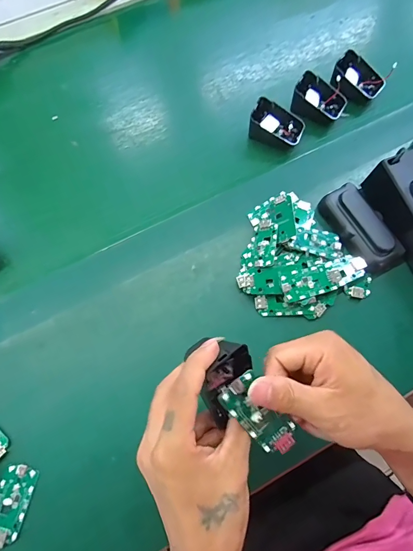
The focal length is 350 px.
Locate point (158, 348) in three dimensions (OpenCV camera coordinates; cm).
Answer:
(-5.0, 7.6, 36.3)

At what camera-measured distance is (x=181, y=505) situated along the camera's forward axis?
0.712ft

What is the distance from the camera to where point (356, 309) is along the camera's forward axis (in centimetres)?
38.3

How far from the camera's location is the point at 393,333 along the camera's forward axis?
373 millimetres

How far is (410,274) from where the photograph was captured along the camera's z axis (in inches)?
15.63

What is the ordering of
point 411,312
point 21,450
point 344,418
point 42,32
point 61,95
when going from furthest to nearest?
point 61,95, point 42,32, point 411,312, point 21,450, point 344,418

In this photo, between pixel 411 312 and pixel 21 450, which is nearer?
pixel 21 450

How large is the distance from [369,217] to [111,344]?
314 mm

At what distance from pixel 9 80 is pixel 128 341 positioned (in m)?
0.512

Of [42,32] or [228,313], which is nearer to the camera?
[228,313]

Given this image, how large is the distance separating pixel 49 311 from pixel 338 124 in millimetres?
449

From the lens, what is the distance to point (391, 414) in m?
0.241

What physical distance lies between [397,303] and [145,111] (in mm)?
414

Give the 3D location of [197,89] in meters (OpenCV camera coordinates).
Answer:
(-0.012, -0.270, 0.504)

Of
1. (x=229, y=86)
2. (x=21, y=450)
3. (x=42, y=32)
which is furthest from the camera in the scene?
(x=42, y=32)

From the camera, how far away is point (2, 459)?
0.335 metres

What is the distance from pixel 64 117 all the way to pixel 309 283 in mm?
558

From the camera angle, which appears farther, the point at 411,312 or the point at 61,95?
the point at 61,95

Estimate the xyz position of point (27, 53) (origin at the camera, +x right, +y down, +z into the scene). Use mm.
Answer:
(-296, -367, 575)

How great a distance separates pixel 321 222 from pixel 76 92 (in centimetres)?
51.8

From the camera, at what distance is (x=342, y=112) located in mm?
480

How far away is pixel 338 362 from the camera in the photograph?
9.64 inches

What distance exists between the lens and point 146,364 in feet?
1.162
